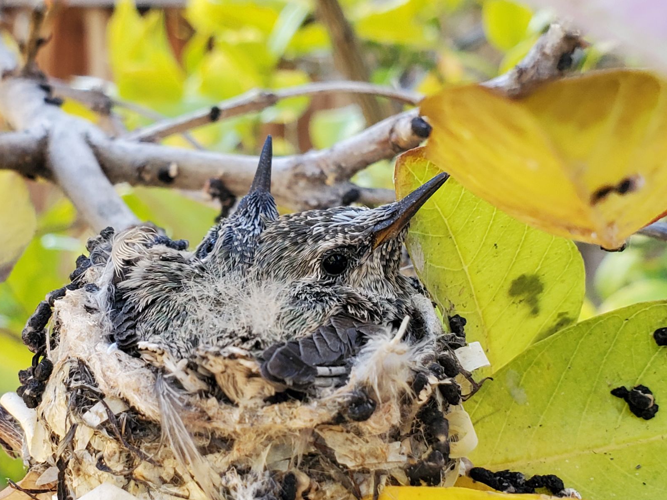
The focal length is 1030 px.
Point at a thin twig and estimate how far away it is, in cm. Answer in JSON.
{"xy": [262, 103], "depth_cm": 12.8}
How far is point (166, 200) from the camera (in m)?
0.15
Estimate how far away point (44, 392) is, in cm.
9.4
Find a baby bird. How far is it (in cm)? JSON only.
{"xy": [268, 293], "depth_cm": 10.3}
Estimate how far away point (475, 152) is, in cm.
7.0
